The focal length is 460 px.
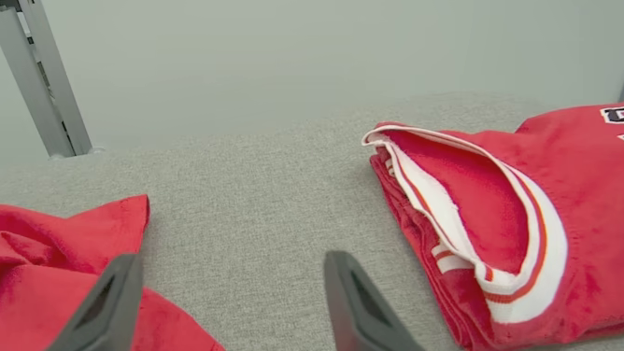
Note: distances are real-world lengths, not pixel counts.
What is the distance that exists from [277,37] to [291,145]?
0.376 meters

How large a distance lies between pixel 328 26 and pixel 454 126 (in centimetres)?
38.2

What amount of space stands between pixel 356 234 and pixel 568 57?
2.415 feet

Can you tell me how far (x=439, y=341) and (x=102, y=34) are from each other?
2.068 ft

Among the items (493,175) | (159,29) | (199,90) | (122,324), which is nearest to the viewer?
(122,324)

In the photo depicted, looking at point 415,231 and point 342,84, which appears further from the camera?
point 342,84

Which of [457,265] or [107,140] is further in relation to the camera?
[107,140]

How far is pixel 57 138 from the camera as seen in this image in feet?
2.310

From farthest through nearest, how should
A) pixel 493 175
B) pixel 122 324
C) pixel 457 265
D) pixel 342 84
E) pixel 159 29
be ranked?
pixel 342 84, pixel 159 29, pixel 493 175, pixel 457 265, pixel 122 324

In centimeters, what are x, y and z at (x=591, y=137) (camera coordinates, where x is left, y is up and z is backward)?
(-16.3, 2.1, -31.3)

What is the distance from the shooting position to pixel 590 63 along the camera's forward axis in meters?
0.886

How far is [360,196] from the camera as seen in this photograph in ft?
1.048

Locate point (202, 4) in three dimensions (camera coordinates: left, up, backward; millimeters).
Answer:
(157, 245, -671)

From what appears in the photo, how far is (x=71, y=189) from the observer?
0.343 meters

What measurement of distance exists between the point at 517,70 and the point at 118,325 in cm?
88.0

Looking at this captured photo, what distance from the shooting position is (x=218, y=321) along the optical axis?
22.5 centimetres

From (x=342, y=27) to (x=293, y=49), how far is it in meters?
0.077

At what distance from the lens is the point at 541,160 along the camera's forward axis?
0.991ft

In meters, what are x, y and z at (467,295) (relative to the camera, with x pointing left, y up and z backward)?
(-0.070, -0.055, -0.224)

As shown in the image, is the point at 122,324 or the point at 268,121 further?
the point at 268,121

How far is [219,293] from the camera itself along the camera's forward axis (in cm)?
24.1

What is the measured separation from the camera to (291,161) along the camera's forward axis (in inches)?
14.51

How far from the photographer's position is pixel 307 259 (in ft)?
0.869
